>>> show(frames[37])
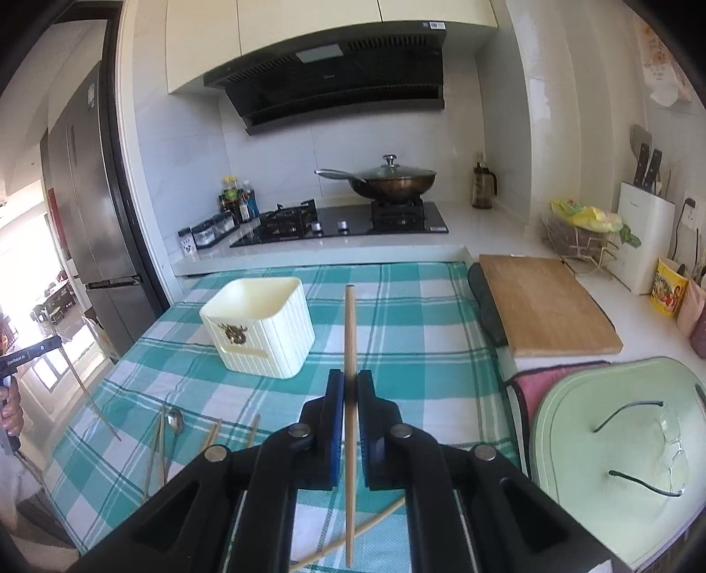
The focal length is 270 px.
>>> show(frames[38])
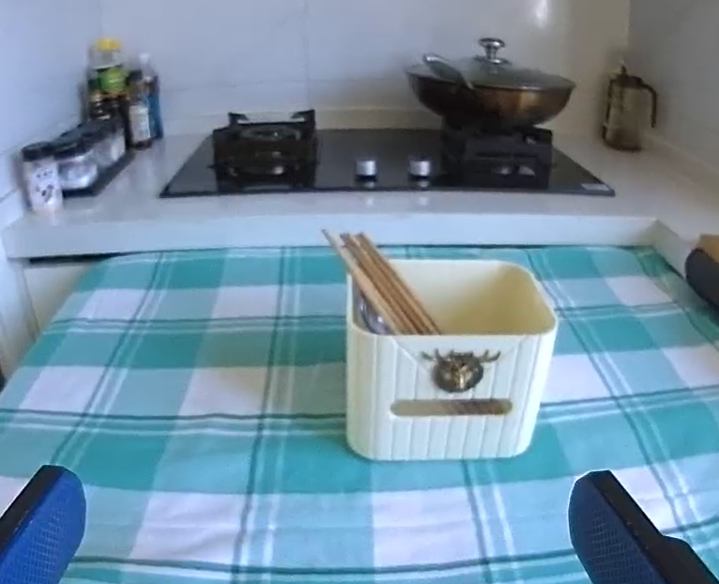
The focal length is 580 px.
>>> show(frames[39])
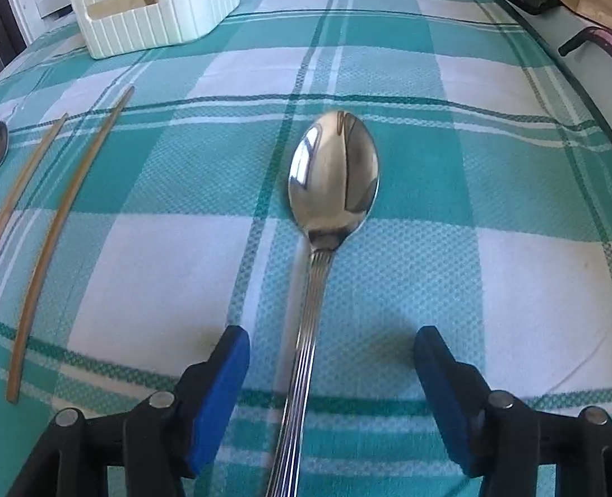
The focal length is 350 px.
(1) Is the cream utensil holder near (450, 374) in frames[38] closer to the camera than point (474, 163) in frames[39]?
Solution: No.
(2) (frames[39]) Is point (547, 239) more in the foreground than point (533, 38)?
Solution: Yes.
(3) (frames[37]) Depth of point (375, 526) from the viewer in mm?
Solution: 218 mm.
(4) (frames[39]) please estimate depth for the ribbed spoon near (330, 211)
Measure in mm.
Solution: 142 mm.
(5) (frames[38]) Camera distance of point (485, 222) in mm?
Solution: 807 mm.
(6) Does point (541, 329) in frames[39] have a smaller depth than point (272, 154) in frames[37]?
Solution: Yes.
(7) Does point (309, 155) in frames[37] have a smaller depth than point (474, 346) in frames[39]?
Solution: No.
